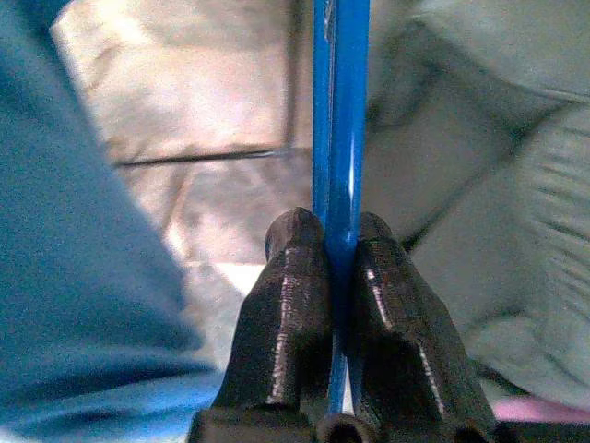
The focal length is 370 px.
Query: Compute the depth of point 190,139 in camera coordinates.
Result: 82 centimeters
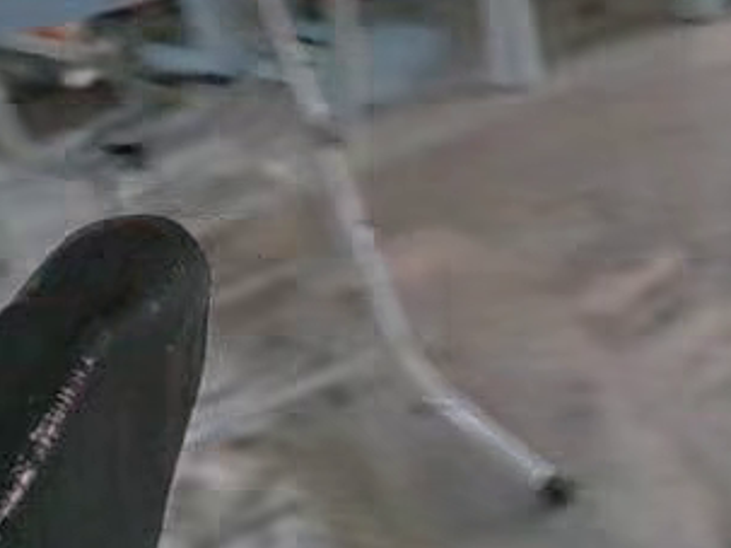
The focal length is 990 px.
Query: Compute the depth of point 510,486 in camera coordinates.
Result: 106 centimeters
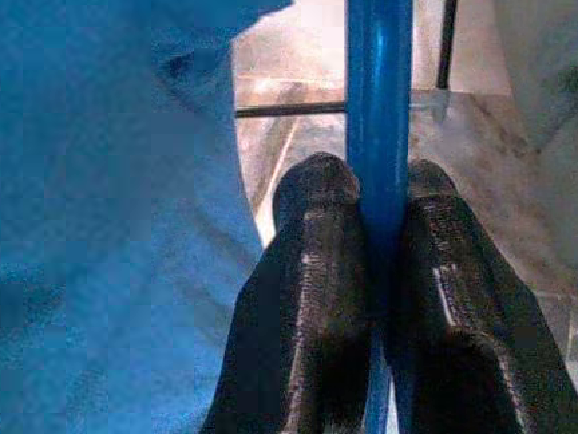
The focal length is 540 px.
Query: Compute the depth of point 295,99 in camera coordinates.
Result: 86 centimeters
